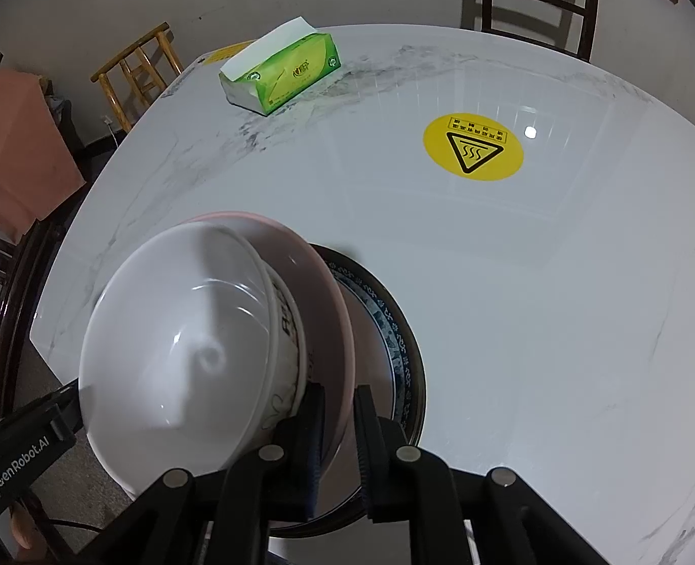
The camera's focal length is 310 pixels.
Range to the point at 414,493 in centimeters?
6.1 cm

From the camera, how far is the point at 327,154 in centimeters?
28.6 cm

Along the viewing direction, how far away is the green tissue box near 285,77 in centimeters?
30.7 cm

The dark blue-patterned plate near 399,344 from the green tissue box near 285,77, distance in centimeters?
32.6 cm

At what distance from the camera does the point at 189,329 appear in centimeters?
15.3 cm

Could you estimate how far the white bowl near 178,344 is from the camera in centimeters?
15.1 cm

